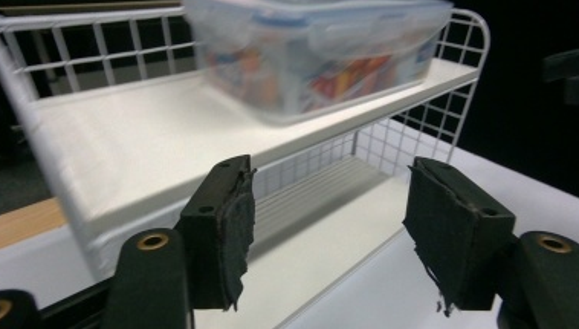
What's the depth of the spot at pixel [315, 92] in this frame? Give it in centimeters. 21.5 centimeters
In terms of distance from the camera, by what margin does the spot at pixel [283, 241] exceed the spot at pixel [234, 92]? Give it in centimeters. 14.5 centimeters
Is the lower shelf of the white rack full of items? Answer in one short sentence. No, the lower shelf looks empty.
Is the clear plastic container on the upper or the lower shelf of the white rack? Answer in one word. Upper
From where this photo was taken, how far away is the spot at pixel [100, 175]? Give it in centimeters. 17.0 centimeters
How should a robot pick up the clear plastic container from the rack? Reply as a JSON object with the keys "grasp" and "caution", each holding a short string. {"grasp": "Hold the body of the container firmly from opposite sides and keep it level", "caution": "Avoid lifting by the lid or its clips, and keep clear of the wire sides of the rack"}
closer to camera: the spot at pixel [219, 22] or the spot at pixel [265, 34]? The spot at pixel [265, 34]
